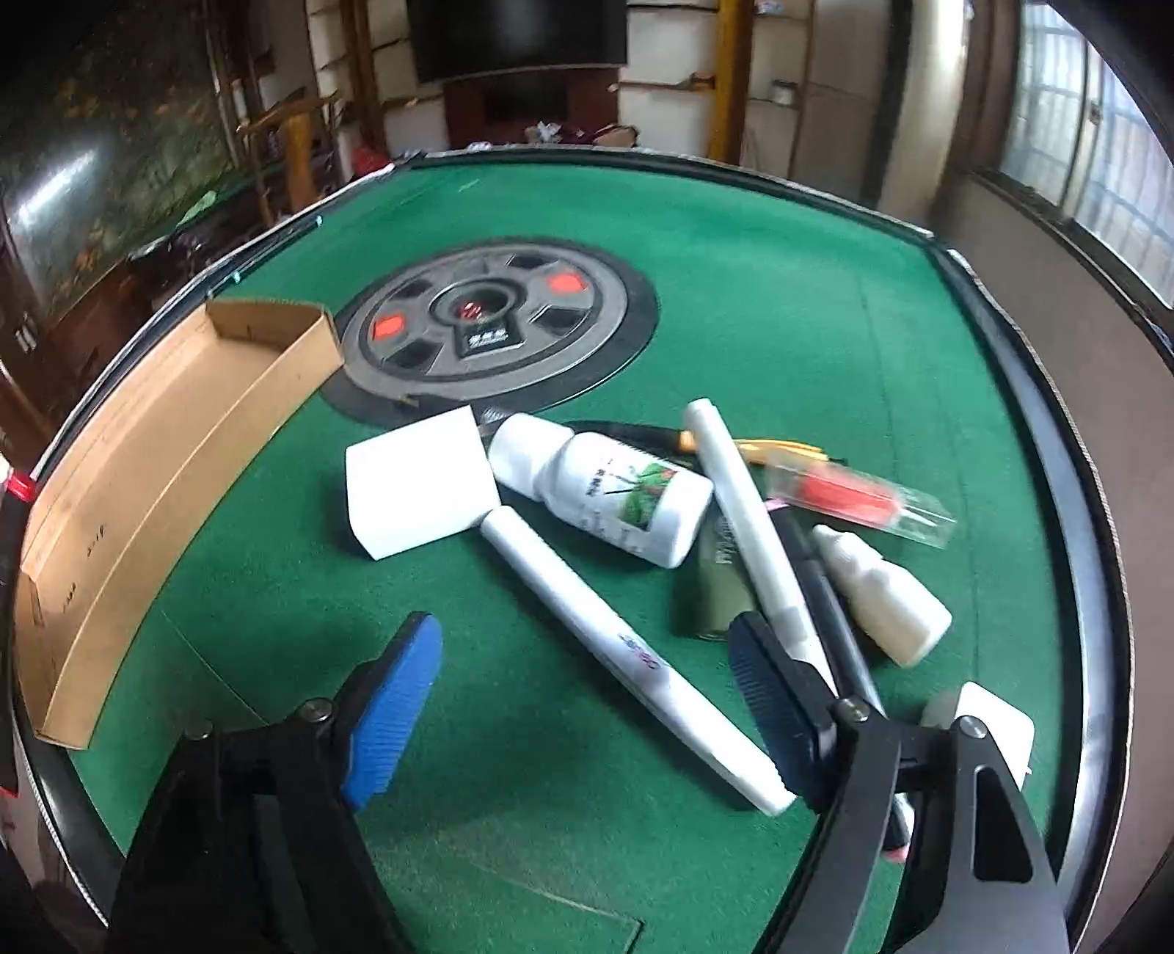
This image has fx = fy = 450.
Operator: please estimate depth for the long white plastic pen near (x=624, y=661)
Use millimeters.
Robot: 133
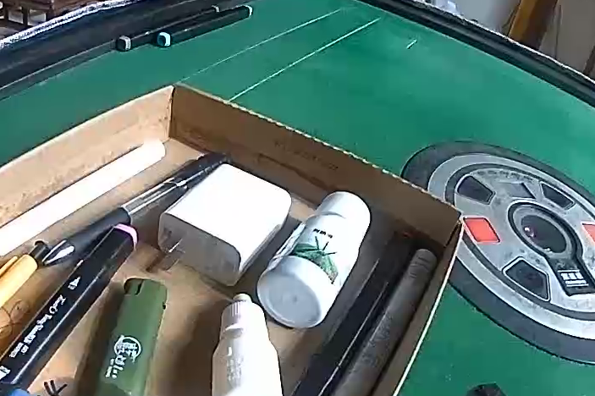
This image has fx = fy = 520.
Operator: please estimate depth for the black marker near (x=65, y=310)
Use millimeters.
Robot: 211
